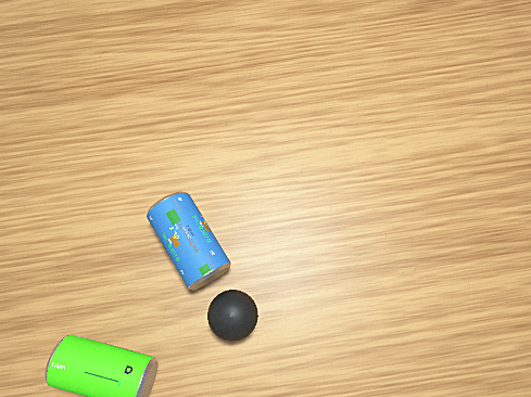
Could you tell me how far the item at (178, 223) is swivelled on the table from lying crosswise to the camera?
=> about 58 deg
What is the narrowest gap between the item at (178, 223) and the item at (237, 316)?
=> about 23 millimeters
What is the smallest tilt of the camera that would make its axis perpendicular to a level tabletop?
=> about 14 deg
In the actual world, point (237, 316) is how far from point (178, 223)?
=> about 140 millimeters
